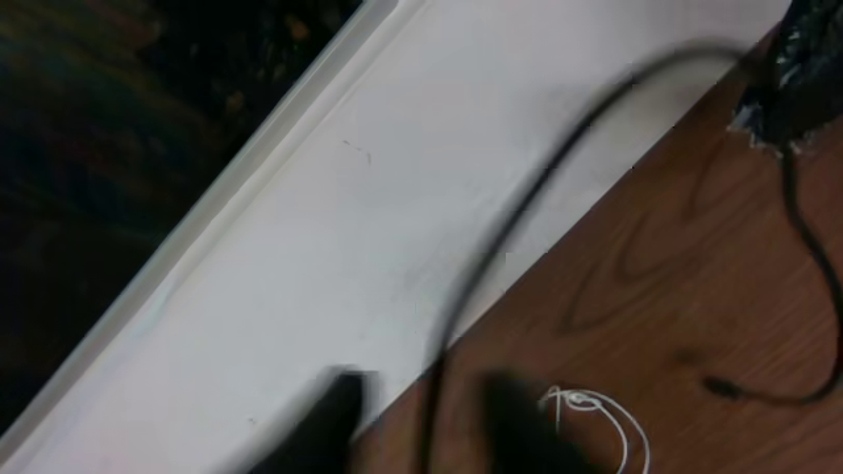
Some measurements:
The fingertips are 413 mm off the table.
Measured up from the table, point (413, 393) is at 0 mm.
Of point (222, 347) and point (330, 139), point (330, 139) is higher.
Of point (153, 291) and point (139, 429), point (153, 291) is higher.
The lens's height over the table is 487 mm.
